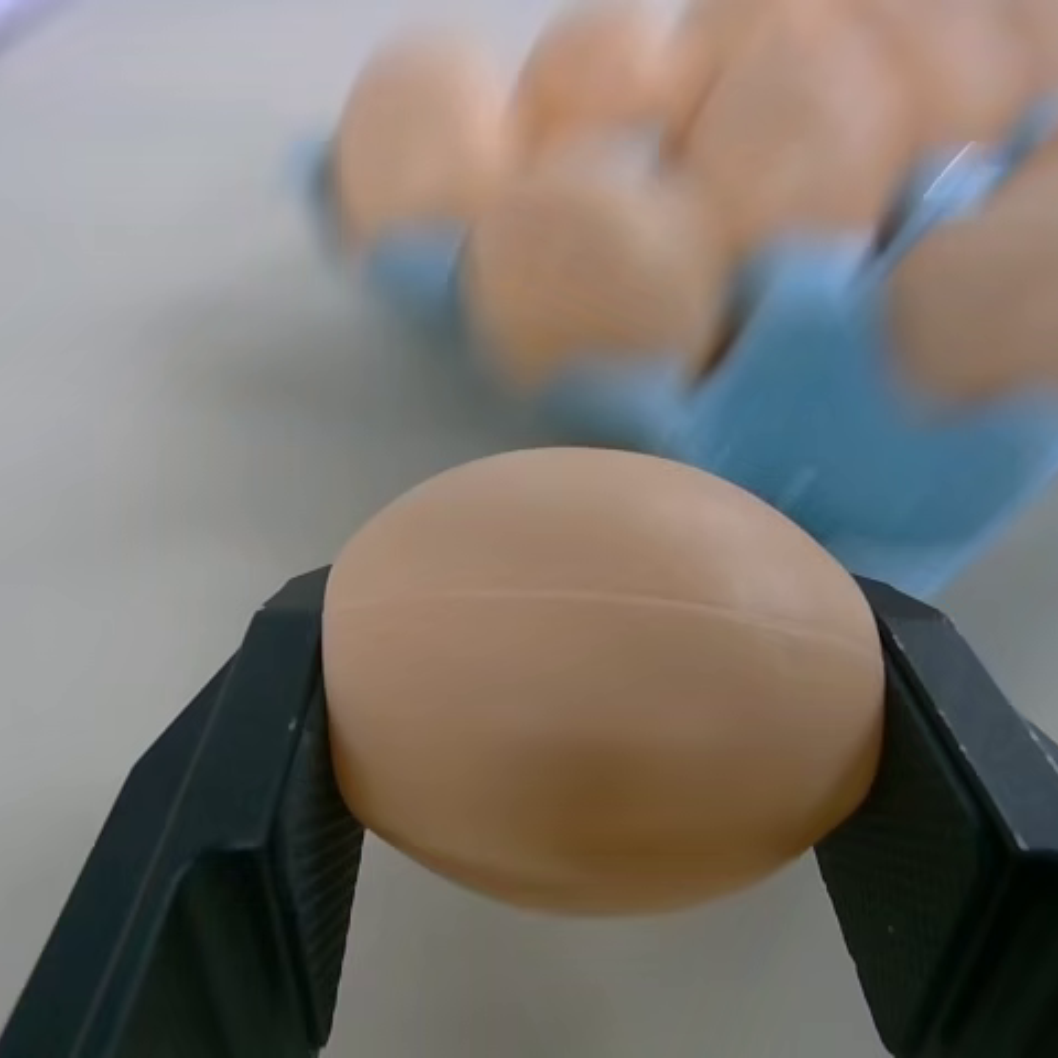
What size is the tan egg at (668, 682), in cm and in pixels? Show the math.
Real size ≈ 4.5 cm
Edges: (327, 682), (882, 682)
Apparent size = 882 - 327 = 555 px
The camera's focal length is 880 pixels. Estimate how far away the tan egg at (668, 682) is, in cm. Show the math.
Distance from the camera = focal length × real size / apparent size = 880 × 4.5 / 555 = 7.1 cm
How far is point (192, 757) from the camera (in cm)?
6.5
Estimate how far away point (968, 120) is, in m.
0.15
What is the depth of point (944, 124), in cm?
15.2
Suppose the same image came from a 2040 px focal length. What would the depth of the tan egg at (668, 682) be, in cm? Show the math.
Distance from the camera = focal length × real size / apparent size = 2040 × 4.5 / 555 = 16.5 cm
